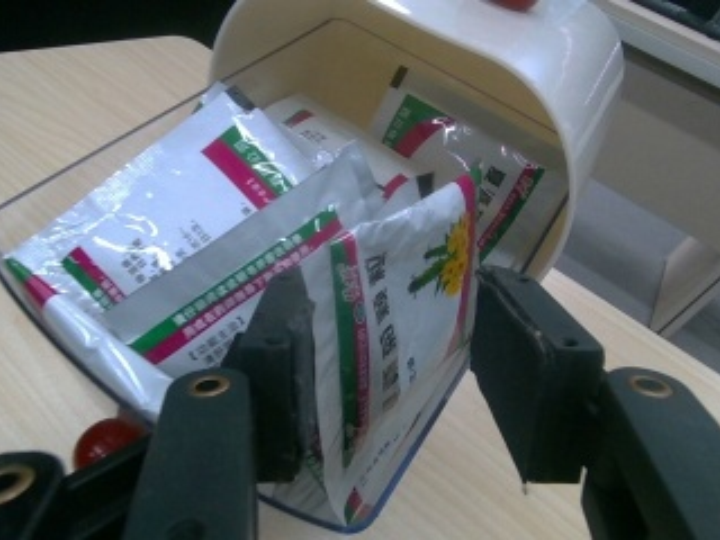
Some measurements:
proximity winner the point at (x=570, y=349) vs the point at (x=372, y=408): the point at (x=570, y=349)
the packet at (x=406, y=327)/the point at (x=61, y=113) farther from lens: the point at (x=61, y=113)
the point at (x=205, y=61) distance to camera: 53.8 centimetres
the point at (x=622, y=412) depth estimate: 6.4 centimetres
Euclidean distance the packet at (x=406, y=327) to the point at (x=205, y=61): 53.7 centimetres
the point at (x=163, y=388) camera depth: 9.8 centimetres
